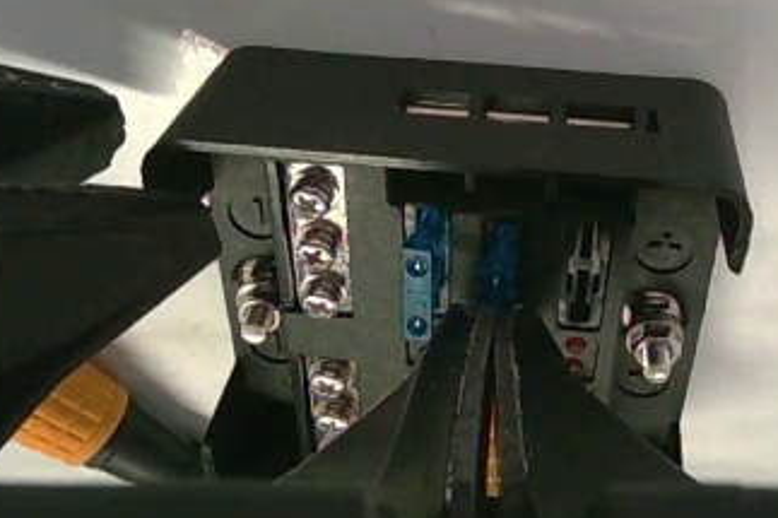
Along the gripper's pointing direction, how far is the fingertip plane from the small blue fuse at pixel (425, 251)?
Roughly 0.7cm ahead of the tips.
